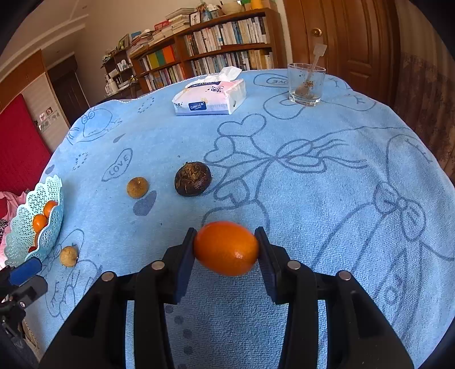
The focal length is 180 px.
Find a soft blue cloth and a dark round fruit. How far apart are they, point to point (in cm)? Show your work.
Soft blue cloth: pixel (327, 199), depth ≈ 14.3 cm
Dark round fruit: pixel (192, 179), depth ≈ 17.1 cm
Offset in the image plane ≈ 12.8 cm
Depth offset = 17.1 - 14.3 = 2.8 cm
Straight-line distance = sqrt(offset in the image plane^2 + depth offset^2) = sqrt(12.8^2 + 2.8^2) = 13.1 cm
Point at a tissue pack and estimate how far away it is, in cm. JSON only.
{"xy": [210, 96], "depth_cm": 27.4}
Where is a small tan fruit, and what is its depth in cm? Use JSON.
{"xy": [137, 187], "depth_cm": 18.8}
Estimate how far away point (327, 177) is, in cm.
16.1
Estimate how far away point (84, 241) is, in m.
0.165
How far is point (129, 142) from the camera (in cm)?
30.9
